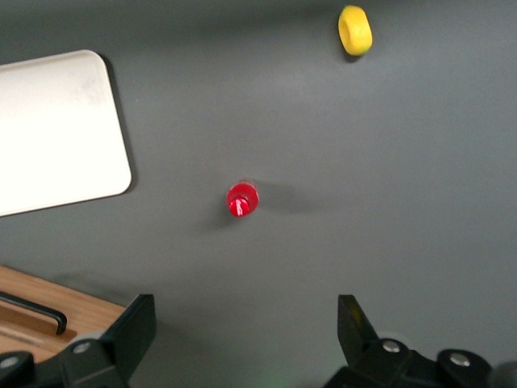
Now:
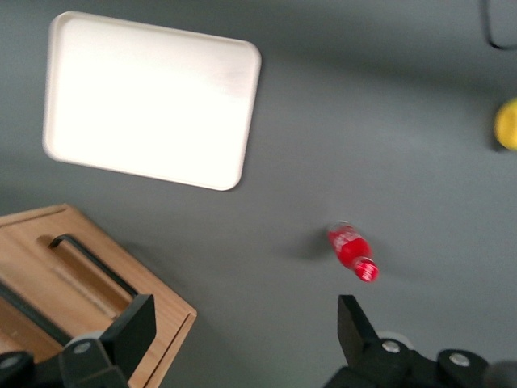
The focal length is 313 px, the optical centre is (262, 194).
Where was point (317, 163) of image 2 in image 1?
[196, 135]
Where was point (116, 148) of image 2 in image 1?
[10, 192]
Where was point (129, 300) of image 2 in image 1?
[60, 324]
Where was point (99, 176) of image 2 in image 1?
[5, 224]
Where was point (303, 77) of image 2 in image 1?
[151, 62]
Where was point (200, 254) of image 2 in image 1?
[127, 259]
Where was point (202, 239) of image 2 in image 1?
[123, 245]
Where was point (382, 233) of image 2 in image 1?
[282, 175]
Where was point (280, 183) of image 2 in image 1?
[171, 165]
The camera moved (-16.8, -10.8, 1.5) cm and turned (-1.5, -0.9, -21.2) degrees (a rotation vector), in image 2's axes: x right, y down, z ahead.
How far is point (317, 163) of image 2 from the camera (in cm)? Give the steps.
Same point in image 1: (196, 135)
Lens distortion: small
Corrected for the turn = (196, 135) rotated by (1.5, 0.9, 21.2) degrees = (228, 108)
Parallax in x = 228 - 317 = -89 px
Pixels from centre = 228 - 262 = -34 px
Depth = (focal length * move right - pixels from centre * move ahead) / parallax = (313 * (-16.8) - (-34) * 1.5) / (-89) = (-5258.4 - (-51)) / (-89) = -5207.4 / (-89) = 58.5 cm
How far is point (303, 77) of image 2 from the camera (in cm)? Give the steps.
Same point in image 1: (151, 62)
Lens distortion: small
Corrected for the turn = (151, 62) rotated by (1.5, 0.9, 21.2) degrees = (212, 22)
Parallax in x = 212 - 303 = -91 px
Pixels from centre = 212 - 262 = -50 px
Depth = (focal length * move right - pixels from centre * move ahead) / parallax = (313 * (-16.8) - (-50) * 1.5) / (-91) = (-5258.4 - (-75)) / (-91) = -5183.4 / (-91) = 57.0 cm
